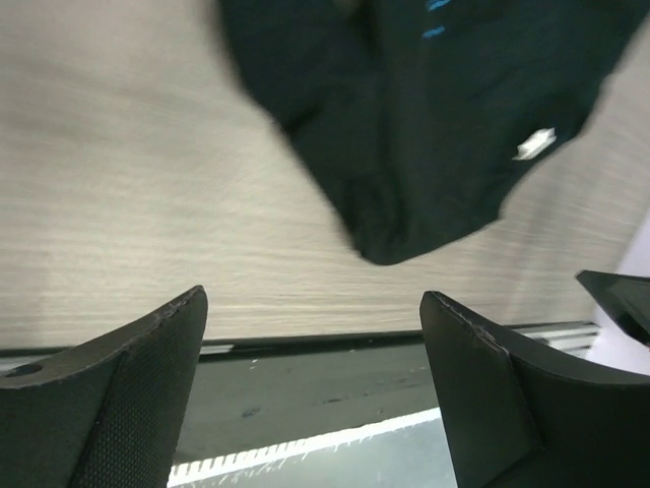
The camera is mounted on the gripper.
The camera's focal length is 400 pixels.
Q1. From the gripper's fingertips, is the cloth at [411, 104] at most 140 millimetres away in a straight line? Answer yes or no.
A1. no

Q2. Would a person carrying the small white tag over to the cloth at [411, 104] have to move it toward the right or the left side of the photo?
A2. left

